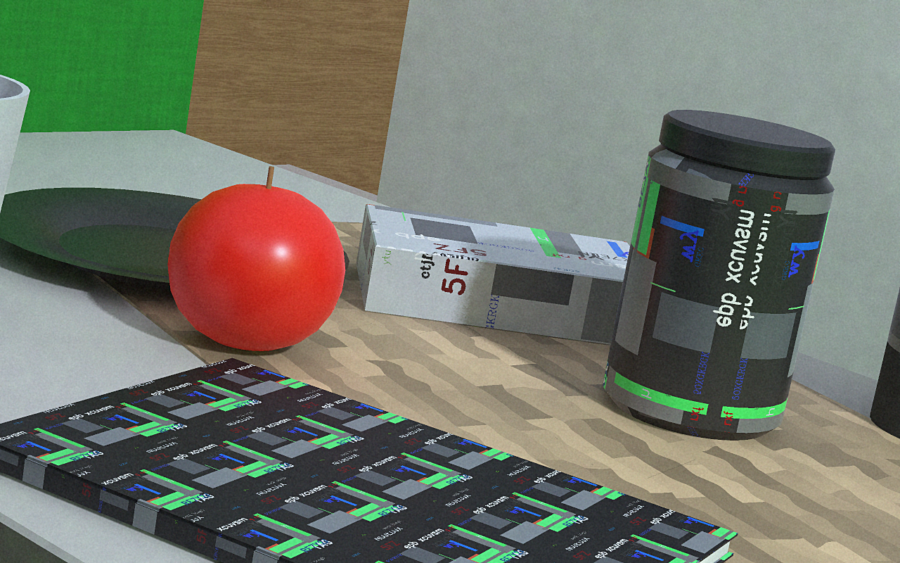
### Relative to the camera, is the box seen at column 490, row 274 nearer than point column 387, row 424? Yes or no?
no

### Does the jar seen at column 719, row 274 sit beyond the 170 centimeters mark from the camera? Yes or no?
no

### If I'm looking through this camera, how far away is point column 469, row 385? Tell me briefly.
Point column 469, row 385 sits about 86.9 centimeters away.

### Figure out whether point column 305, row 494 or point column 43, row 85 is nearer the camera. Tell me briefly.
Point column 305, row 494 is closest.

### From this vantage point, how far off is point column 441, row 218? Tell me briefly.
Around 104.5 centimeters.

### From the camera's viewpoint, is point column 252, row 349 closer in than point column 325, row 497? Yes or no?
no

